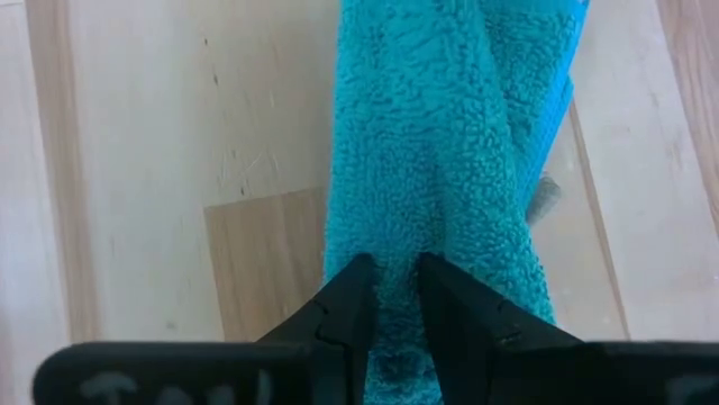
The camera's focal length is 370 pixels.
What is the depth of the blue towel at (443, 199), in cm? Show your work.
True span: about 5.9 cm
Opposite edges: (329, 192), (527, 205)
Span in pixels = sqrt((527 - 329)^2 + (205 - 192)^2) = 198 px
Distance = focal length * true span / span in pixels = 370 * 5.9 / 198 = 11.0 cm
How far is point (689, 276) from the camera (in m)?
0.12
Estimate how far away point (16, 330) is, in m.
0.10
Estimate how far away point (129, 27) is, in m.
0.10
